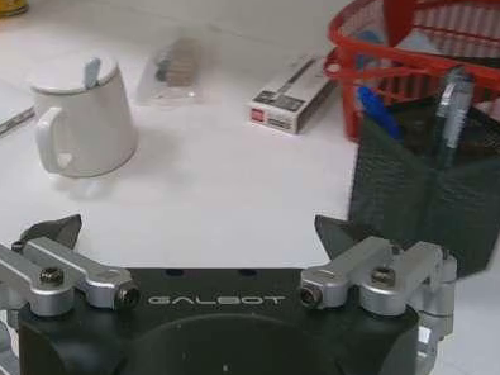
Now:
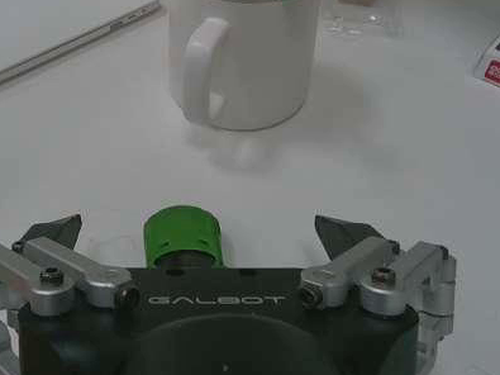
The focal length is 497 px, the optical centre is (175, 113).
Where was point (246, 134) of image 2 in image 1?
[94, 178]
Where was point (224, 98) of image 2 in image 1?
[72, 155]
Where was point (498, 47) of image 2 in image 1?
[254, 99]
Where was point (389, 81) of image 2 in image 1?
[192, 132]
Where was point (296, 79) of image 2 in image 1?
[119, 137]
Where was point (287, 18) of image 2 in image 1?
[98, 101]
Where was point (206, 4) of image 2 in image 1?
[48, 100]
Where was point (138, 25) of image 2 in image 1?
[27, 122]
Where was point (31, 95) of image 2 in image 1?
out of view
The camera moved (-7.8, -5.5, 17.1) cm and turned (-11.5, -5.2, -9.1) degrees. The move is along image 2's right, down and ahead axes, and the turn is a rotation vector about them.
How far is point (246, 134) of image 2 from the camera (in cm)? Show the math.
In image 1: (94, 178)
Lens distortion: small
With the camera's turn undone = (94, 178) rotated by (11.5, 5.2, 9.1) degrees = (139, 68)
Parallax in x = 139 - 246 = -107 px
Pixels from centre = 139 - 175 = -36 px
Depth = (focal length * move right - pixels from centre * move ahead) / parallax = (497 * (-7.8) - (-36) * 17.1) / (-107) = (-3876.6 - (-615.6)) / (-107) = -3261 / (-107) = 30.5 cm
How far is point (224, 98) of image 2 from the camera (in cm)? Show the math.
In image 1: (72, 155)
Lens distortion: small
With the camera's turn undone = (72, 155) rotated by (11.5, 5.2, 9.1) degrees = (120, 42)
Parallax in x = 120 - 224 = -104 px
Pixels from centre = 120 - 175 = -55 px
Depth = (focal length * move right - pixels from centre * move ahead) / parallax = (497 * (-7.8) - (-55) * 17.1) / (-104) = (-3876.6 - (-940.5)) / (-104) = -2936.1 / (-104) = 28.2 cm
